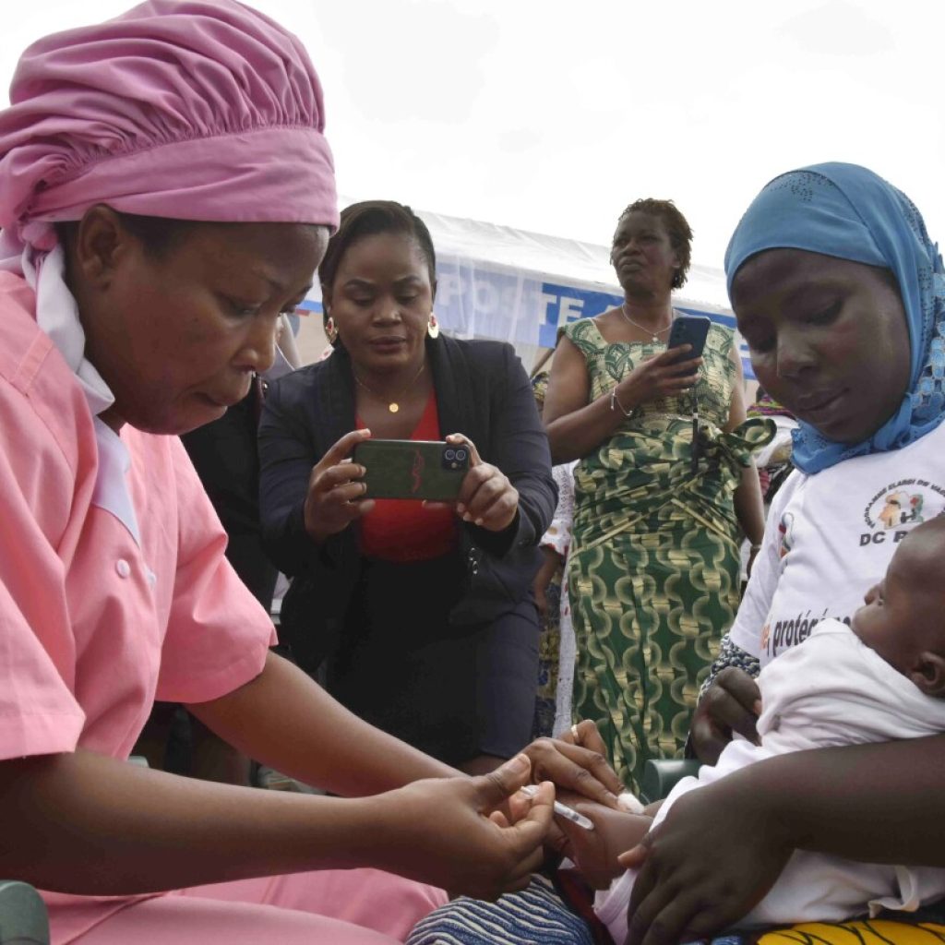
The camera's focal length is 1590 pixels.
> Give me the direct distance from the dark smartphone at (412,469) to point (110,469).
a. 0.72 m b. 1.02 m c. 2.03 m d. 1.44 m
a
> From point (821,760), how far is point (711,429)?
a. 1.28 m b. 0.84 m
a
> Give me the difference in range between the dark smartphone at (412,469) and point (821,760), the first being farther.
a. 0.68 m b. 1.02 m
a
